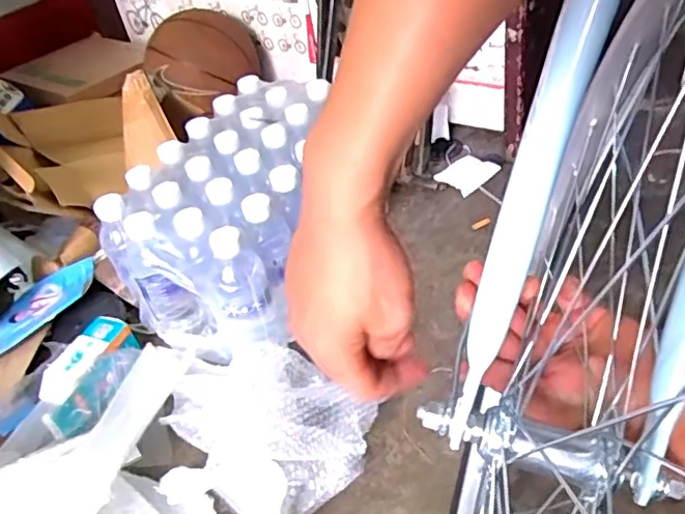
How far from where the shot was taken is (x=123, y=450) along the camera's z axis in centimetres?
64.4

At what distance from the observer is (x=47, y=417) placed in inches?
27.36

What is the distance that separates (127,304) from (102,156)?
12.38 inches

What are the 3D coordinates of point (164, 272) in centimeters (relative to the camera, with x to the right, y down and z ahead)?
(-20.2, 1.7, 68.5)

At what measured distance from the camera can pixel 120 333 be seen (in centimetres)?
78.0

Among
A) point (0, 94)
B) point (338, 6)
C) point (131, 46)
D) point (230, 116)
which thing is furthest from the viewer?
point (131, 46)

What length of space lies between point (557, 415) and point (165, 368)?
19.72 inches

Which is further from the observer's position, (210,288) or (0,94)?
(0,94)

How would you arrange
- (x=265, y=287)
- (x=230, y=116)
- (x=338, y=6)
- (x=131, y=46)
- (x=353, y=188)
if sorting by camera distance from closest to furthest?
(x=353, y=188)
(x=265, y=287)
(x=230, y=116)
(x=338, y=6)
(x=131, y=46)

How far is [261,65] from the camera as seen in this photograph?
1318mm

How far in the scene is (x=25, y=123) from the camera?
3.729ft

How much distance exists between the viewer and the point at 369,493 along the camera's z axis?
0.621 meters

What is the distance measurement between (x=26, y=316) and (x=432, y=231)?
61.1cm

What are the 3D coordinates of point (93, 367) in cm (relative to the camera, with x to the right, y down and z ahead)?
(-30.2, 13.4, 73.5)

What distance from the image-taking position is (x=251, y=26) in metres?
1.273

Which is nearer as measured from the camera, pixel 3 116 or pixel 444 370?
pixel 444 370

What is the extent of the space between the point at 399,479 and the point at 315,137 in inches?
17.05

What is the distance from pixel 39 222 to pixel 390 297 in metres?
0.924

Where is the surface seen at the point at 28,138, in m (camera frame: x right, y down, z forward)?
(-0.578, -0.219, 1.116)

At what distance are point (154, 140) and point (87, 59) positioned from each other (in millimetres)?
691

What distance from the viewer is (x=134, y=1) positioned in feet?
4.613

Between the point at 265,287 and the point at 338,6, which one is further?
the point at 338,6

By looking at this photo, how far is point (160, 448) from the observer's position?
701mm
